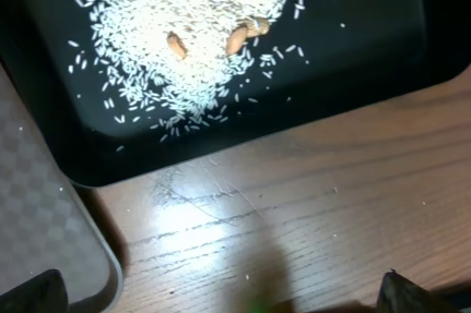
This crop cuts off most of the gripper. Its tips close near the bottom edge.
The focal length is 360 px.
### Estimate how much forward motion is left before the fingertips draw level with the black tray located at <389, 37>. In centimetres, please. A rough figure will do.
19 centimetres

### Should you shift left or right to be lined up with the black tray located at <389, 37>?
right

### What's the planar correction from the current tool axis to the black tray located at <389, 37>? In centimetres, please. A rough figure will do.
right 12 centimetres / up 6 centimetres

